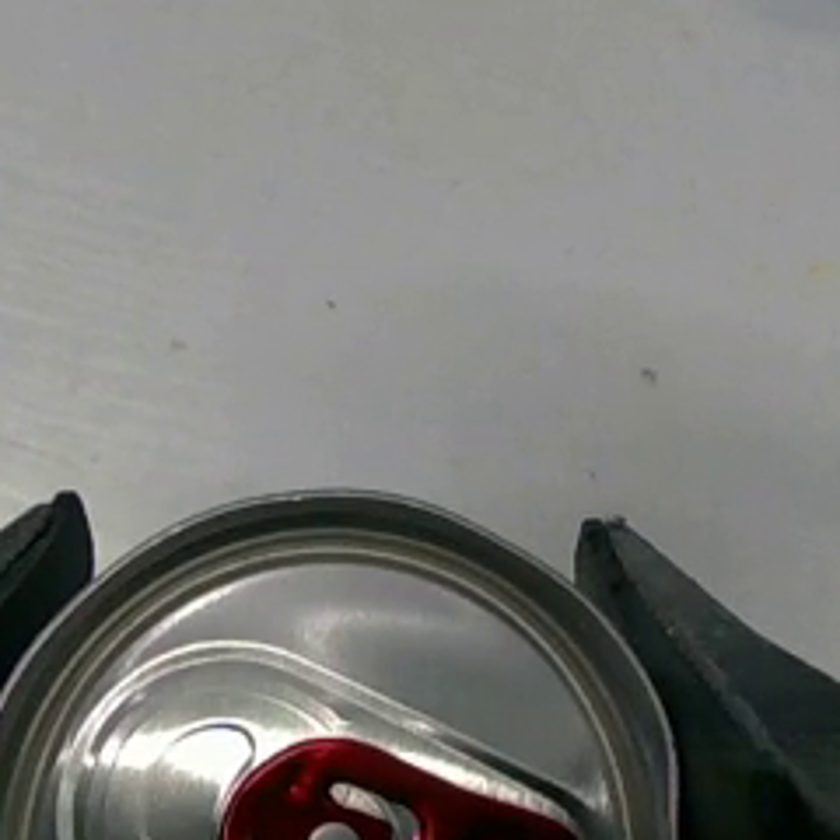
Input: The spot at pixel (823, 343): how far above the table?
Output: approx. 0 mm
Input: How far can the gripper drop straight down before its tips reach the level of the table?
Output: approx. 90 mm
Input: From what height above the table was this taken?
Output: approx. 237 mm
